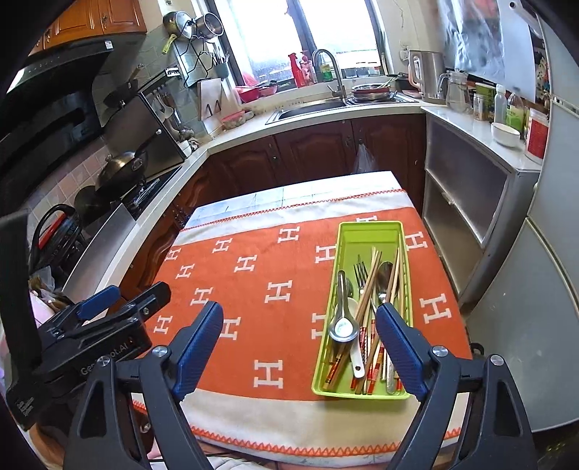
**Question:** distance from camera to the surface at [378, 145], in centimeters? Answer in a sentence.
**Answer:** Seen from the camera, the surface at [378, 145] lies at a depth of 95.2 cm.

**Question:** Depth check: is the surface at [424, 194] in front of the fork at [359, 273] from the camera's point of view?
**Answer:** No

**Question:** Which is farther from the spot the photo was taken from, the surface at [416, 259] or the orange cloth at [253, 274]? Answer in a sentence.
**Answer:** Out of the surface at [416, 259] and the orange cloth at [253, 274], the one further from the camera is the orange cloth at [253, 274].

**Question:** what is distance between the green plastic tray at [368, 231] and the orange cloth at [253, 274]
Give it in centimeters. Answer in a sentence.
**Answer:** The actual distance between the green plastic tray at [368, 231] and the orange cloth at [253, 274] is close to 24.2 cm.

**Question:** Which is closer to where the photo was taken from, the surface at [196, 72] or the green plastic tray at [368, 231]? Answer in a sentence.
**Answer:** Of the surface at [196, 72] and the green plastic tray at [368, 231], the one in front from the camera's view is the green plastic tray at [368, 231].

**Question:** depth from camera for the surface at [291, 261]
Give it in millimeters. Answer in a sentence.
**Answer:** The surface at [291, 261] lies at roughly 442 mm from the camera.

